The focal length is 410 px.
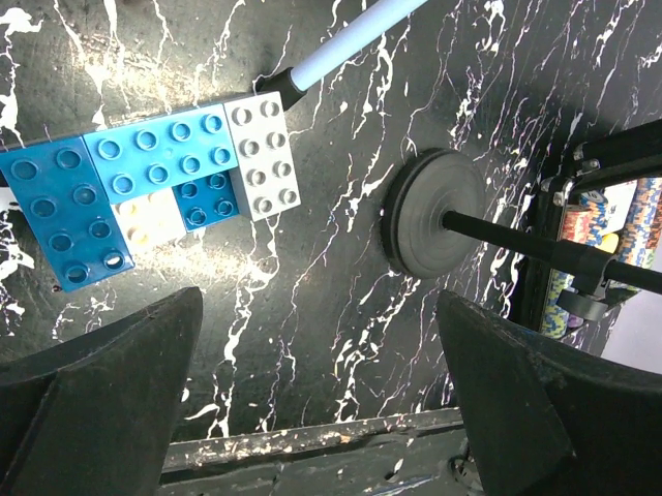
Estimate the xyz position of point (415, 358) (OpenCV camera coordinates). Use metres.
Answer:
(0.093, 0.108, 0.410)

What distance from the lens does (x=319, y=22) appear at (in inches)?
9.94

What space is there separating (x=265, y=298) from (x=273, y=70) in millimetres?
150

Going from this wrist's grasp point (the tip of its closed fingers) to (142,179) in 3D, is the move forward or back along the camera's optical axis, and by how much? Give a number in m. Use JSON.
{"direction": "forward", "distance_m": 0.036}

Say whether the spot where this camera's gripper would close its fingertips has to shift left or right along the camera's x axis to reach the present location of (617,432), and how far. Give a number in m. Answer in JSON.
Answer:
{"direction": "right", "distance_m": 0.046}

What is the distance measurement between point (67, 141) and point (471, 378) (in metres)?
0.174

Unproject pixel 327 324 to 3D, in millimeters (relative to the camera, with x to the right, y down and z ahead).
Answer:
(3, 60, 330)

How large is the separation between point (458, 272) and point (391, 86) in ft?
0.660

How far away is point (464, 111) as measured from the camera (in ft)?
1.140

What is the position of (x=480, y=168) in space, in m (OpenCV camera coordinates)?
(0.148, -0.078, 0.381)

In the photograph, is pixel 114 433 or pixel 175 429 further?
pixel 175 429

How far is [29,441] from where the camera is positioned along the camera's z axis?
62mm

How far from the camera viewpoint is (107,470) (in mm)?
85

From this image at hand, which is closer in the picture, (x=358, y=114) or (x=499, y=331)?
(x=499, y=331)

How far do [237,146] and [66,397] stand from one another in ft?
0.511

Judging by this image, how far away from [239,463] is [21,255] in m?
0.228

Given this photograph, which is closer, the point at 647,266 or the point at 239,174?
the point at 239,174

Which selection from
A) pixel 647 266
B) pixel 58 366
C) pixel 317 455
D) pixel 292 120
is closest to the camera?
pixel 58 366

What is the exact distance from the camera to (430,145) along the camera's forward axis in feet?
1.103

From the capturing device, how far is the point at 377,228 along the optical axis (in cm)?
33.0

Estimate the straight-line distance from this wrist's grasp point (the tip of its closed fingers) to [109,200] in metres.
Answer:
0.107

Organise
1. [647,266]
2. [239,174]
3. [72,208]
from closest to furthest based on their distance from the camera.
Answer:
1. [72,208]
2. [239,174]
3. [647,266]

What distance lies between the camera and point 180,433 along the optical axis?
0.283 meters

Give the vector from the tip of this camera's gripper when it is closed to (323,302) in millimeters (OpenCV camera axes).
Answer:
(2, 22, 171)

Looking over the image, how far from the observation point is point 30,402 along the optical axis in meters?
0.062

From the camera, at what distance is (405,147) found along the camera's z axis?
1.056 feet

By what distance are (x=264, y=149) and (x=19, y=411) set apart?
6.83 inches
